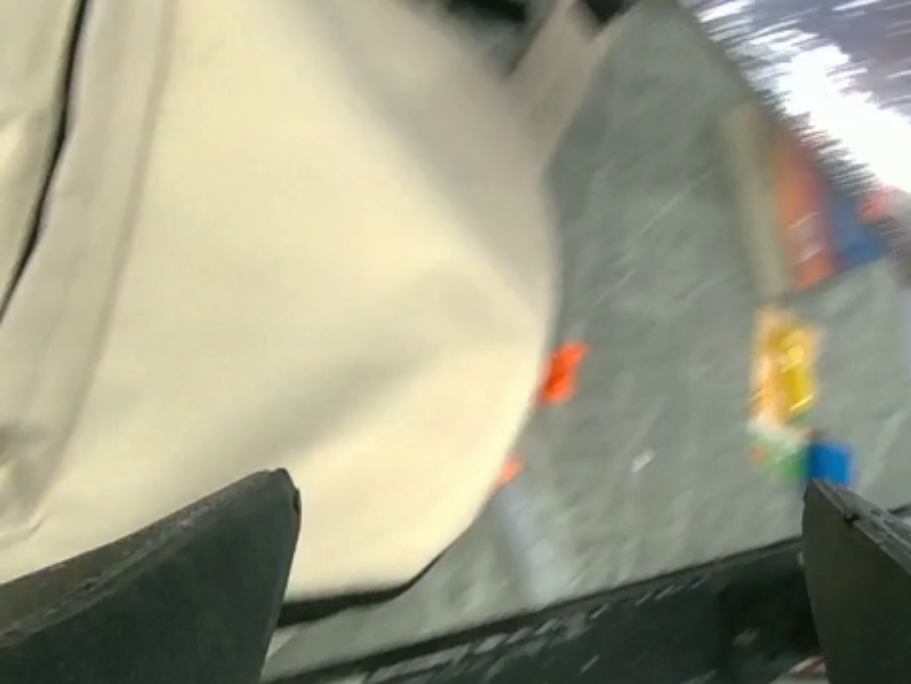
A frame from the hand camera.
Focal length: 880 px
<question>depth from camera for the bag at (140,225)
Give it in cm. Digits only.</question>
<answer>29.2</answer>
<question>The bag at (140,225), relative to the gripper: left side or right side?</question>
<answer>left</answer>
